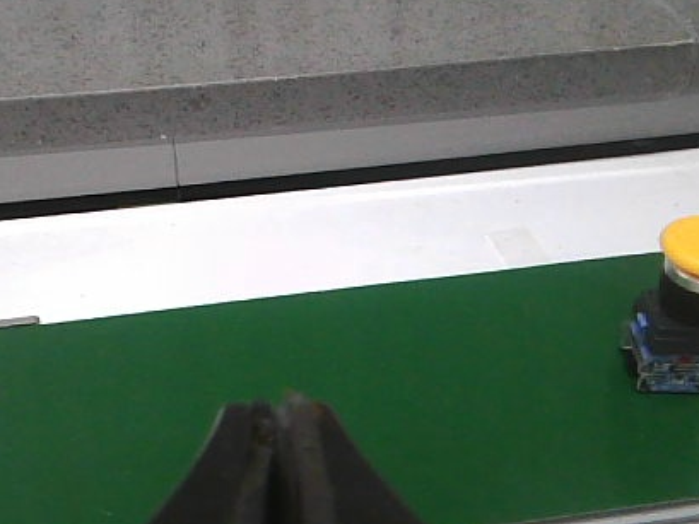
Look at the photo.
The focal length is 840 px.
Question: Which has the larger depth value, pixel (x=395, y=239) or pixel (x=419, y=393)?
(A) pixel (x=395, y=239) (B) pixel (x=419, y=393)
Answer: (A)

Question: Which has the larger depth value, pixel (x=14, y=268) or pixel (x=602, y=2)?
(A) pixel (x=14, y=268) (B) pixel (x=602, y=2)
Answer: (B)

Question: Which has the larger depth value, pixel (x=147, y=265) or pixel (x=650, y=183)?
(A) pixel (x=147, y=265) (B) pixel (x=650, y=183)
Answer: (B)

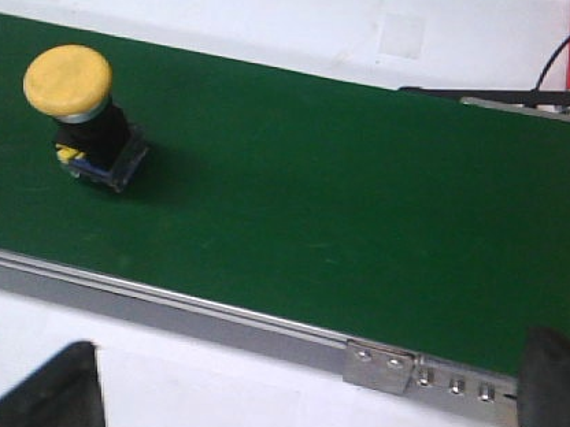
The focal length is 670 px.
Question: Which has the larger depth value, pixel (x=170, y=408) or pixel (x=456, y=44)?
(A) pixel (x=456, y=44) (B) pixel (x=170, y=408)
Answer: (A)

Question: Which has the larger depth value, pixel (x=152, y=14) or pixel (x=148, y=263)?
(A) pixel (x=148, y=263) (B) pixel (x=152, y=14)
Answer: (B)

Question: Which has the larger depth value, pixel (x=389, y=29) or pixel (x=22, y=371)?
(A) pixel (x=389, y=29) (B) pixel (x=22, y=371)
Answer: (A)

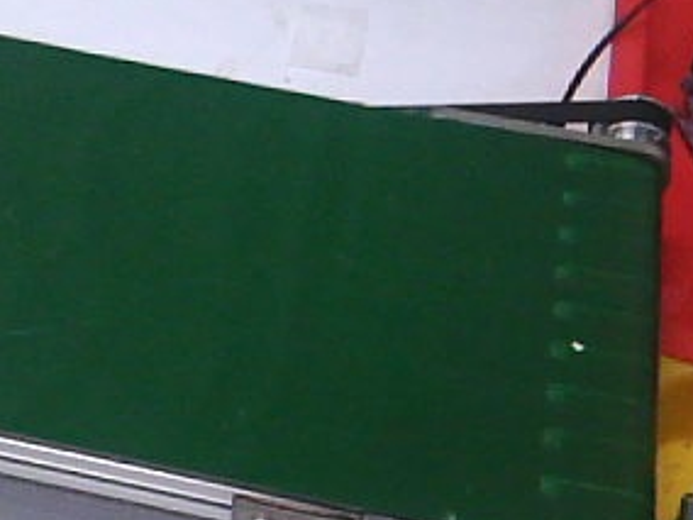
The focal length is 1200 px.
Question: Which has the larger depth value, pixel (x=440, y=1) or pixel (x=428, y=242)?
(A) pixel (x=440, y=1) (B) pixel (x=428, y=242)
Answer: (A)

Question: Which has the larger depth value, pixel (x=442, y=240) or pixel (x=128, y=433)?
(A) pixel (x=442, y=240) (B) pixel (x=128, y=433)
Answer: (A)

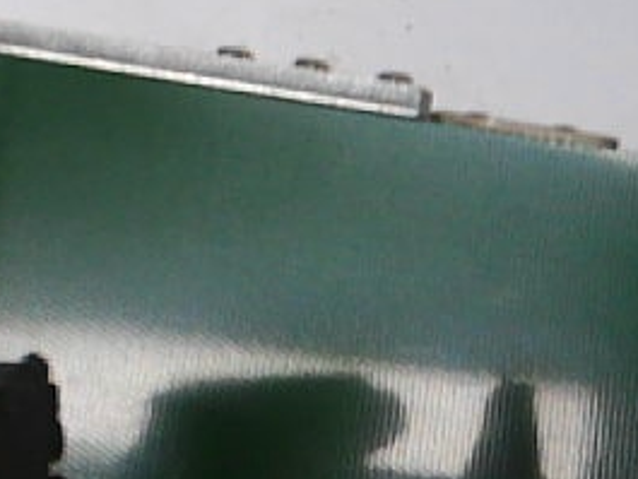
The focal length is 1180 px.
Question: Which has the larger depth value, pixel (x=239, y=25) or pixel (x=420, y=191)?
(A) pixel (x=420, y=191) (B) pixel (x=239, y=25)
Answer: (B)

